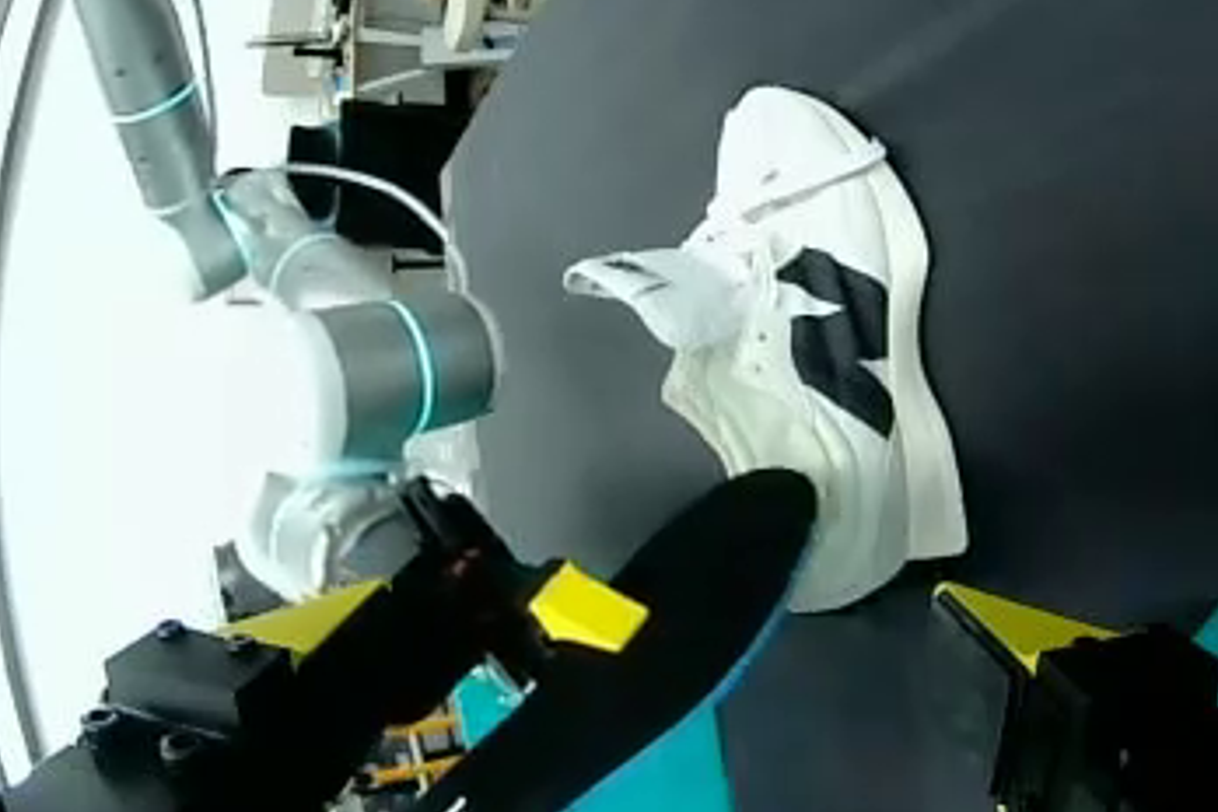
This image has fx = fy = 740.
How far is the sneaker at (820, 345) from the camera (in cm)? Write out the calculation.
Actual span ≈ 14.2 cm
Endpoints: (699, 431), (925, 272)
Span in pixels = √((925 − 699)² + (431 − 272)²) = 276 px
Depth = focal length × actual span ÷ span in pixels = 740 × 14.2 ÷ 276 = 38.1 cm
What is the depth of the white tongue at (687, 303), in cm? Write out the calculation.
Actual span ≈ 7.1 cm
Endpoints: (599, 255), (737, 330)
Span in pixels = √((737 − 599)² + (330 − 255)²) = 157 px
Depth = focal length × actual span ÷ span in pixels = 740 × 7.1 ÷ 157 = 33.5 cm
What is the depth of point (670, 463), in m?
0.604
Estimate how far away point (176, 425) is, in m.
2.667
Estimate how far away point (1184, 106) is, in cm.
24.0
